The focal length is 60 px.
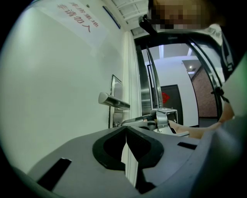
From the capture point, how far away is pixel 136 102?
325 millimetres

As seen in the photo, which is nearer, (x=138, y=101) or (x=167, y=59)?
(x=138, y=101)

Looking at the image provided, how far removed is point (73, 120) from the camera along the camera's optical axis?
0.098m

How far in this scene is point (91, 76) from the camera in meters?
0.146

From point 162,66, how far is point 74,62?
162.53 inches

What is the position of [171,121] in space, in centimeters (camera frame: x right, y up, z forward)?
(13.4, -6.4, 13.2)

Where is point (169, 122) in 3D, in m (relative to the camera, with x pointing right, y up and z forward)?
(0.123, -0.065, 0.127)

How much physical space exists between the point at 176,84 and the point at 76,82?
3.894 meters

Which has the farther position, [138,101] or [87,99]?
[138,101]

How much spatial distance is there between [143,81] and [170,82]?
3.057 metres

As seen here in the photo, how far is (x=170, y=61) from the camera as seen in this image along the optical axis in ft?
8.767

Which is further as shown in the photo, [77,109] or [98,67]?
[98,67]

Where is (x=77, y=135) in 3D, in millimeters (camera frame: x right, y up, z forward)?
(-104, -84, 97)

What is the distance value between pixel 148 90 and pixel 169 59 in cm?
404.7

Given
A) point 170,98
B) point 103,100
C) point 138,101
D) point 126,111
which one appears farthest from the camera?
point 170,98

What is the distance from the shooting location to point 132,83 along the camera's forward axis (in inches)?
12.92

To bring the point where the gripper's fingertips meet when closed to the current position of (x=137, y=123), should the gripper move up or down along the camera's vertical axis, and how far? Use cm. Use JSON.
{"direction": "down", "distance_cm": 2.1}

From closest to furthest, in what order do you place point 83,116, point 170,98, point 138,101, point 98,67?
point 83,116, point 98,67, point 138,101, point 170,98

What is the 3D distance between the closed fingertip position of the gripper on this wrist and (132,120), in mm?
77

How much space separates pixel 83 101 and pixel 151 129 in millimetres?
196

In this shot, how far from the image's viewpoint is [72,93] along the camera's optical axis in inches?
4.01

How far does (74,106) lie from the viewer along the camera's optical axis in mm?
103

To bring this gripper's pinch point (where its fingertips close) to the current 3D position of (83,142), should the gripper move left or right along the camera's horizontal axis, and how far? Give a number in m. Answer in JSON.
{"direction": "left", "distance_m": 0.055}

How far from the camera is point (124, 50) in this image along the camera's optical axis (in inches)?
14.64

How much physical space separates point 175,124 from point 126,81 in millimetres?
275

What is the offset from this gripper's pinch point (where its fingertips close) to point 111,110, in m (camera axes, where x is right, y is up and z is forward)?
(-0.052, 0.012, 0.089)

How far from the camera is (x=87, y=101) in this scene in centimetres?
13.1
